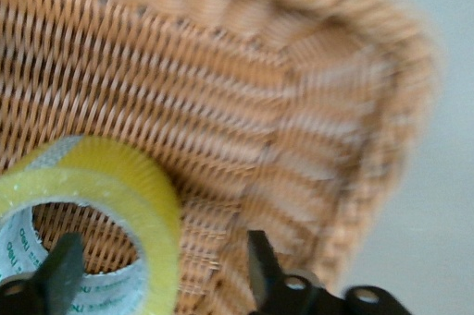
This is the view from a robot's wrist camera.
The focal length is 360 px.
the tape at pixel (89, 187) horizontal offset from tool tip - 0.03m left
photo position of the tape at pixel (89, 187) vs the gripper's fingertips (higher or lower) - higher
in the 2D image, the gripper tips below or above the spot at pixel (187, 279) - above
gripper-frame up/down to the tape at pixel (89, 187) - 0.03m up
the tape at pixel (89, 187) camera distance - 0.16m
